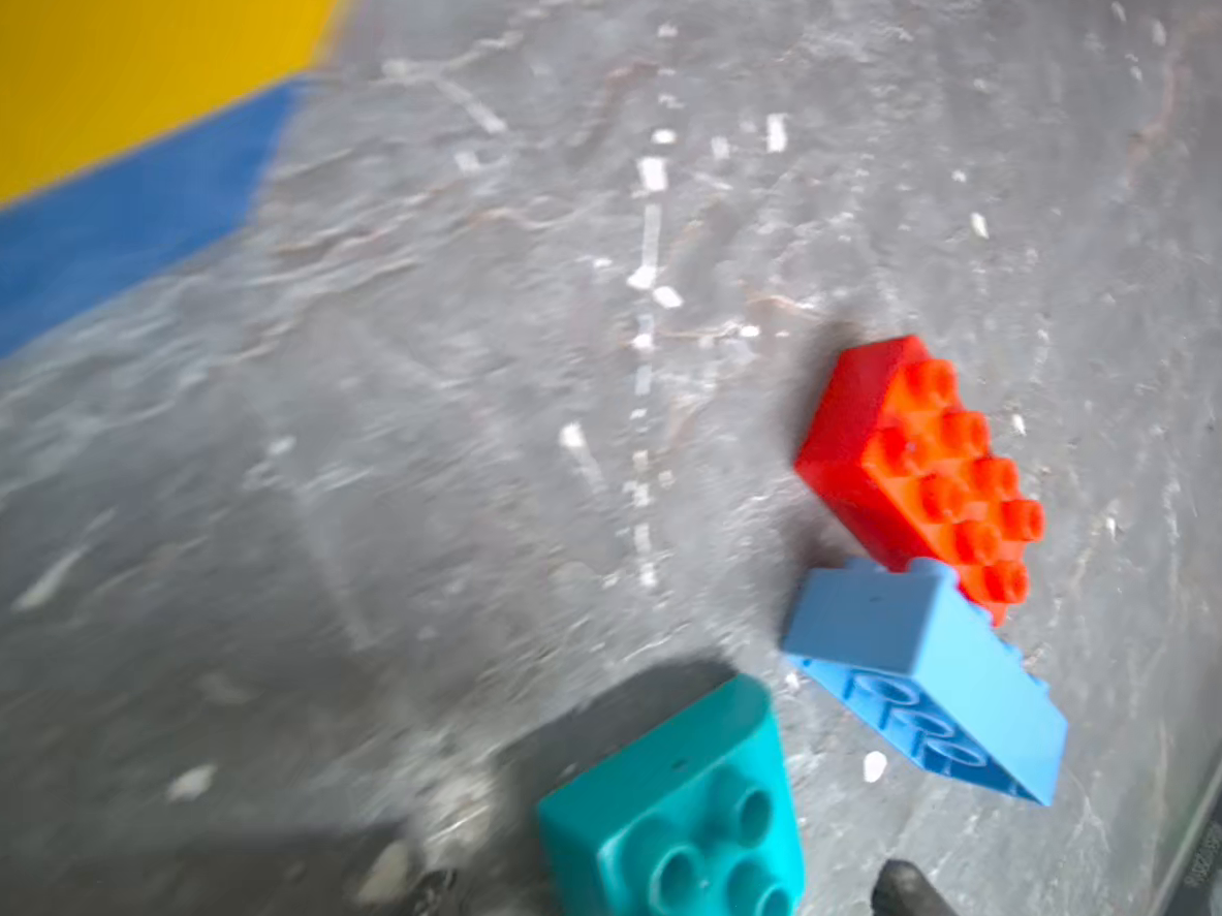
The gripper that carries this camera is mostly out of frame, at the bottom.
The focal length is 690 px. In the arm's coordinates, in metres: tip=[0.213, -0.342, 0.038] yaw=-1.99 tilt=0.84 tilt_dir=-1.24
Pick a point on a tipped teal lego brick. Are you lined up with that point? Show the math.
Tipped teal lego brick: at (671, 861)
Where the gripper would land if it went straight down: (670, 913)
Offset right in the image: about 0.001 m
Offset up in the image: about 0.006 m
Image right, in the arm's axes = (cos(yaw), sin(yaw)) = (cos(-1.99), sin(-1.99)) = (-0.407, -0.913)
Image up, in the arm's axes = (-sin(yaw), cos(yaw)) = (0.913, -0.407)
Move = offset right * image right + offset up * image up = 0.001 * (-0.407, -0.913) + 0.006 * (0.913, -0.407) = (0.005, -0.003) m
Goal = tip + move = (0.213, -0.342) + (0.005, -0.003) = (0.218, -0.345) m
Length of the move = sqrt(0.005^2 + (-0.003)^2) = 0.006 m
Lined up (within 0.02 m)? 0.006 < 0.02, so yes
